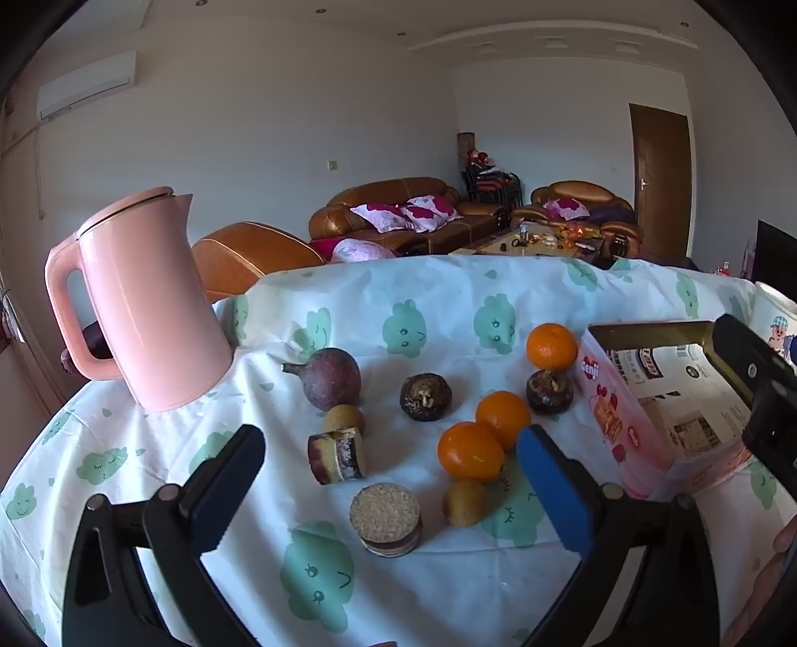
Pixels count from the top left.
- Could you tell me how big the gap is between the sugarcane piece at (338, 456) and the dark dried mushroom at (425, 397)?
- Approximately 4.8 centimeters.
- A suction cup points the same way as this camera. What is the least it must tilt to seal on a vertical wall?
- Approximately 28 degrees.
